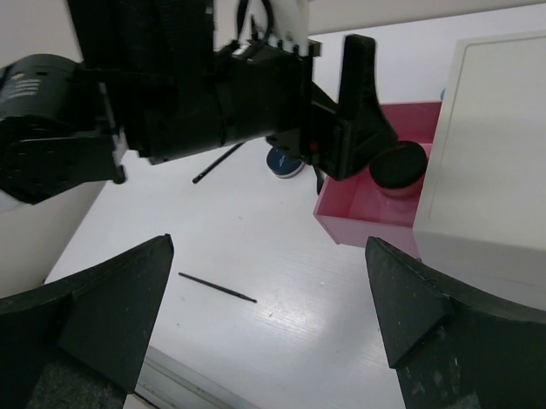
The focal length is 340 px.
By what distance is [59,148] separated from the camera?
0.599 ft

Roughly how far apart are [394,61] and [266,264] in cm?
42.6

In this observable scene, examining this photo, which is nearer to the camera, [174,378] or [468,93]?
[468,93]

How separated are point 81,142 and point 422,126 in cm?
33.3

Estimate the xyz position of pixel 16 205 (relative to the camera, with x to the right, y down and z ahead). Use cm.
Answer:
(-15.7, 0.1, 20.9)

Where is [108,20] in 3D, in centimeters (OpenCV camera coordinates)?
(-7.8, -8.8, 16.2)

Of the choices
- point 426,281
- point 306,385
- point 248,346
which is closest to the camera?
point 426,281

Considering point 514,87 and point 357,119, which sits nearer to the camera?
point 357,119

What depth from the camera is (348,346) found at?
0.410 m

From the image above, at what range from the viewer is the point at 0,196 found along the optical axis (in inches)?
7.89

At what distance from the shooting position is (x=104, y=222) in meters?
0.754

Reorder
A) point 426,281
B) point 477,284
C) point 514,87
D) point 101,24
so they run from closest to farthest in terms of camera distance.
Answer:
point 426,281 → point 101,24 → point 514,87 → point 477,284

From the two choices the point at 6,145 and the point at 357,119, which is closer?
the point at 6,145

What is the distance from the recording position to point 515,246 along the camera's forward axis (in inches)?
9.54

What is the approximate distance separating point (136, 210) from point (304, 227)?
394 mm

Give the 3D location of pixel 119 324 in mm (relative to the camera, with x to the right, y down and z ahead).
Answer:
(-47, 36, 104)

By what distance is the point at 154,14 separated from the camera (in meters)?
0.159

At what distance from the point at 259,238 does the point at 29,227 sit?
55.6 centimetres

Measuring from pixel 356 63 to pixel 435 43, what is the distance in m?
0.480

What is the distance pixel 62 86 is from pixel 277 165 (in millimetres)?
398

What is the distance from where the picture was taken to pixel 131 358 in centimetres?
11.2

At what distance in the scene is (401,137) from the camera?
1.315ft

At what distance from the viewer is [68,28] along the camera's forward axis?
0.770 m
